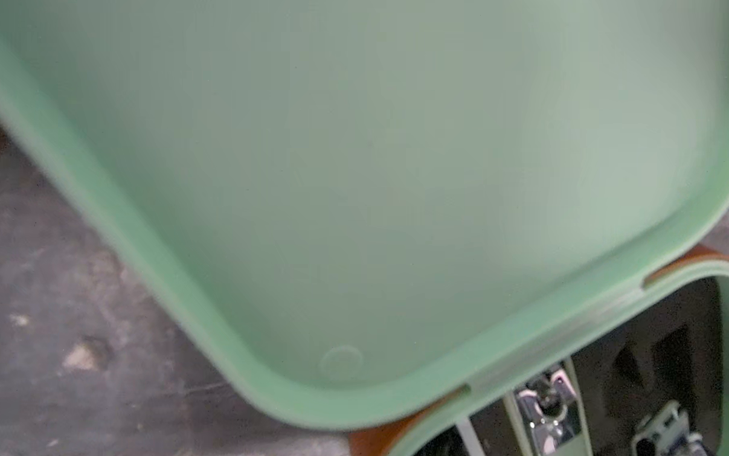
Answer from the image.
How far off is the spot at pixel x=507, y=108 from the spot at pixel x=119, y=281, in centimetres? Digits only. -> 7.3
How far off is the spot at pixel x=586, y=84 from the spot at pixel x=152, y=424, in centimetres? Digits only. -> 10.5
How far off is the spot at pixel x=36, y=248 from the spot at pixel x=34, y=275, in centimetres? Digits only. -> 0.5
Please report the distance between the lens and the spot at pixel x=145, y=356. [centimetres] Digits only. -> 8.4
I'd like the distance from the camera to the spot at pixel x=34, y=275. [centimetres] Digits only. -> 7.6
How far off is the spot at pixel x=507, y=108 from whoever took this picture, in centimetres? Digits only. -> 6.8
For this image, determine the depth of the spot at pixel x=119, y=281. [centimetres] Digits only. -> 7.8
